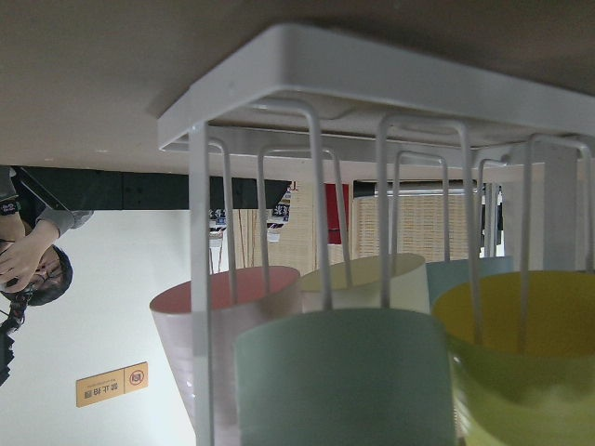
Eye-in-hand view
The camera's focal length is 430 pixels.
1. What's the depth of point column 264, row 58 in this frame?
9.6 cm.
2. Tell me the distance between point column 352, row 308 and point column 264, row 58.
6.8 cm.
3. the depth at point column 320, row 69?
9.3 cm.
4. Please report the distance between the lens and point column 352, row 308.
11.8 cm.
5. Of point column 418, row 335 and point column 33, row 33, is the latter farther from the camera? True or false?
False.
6. In this picture, how far from the camera is point column 380, row 136?
13.5 cm.
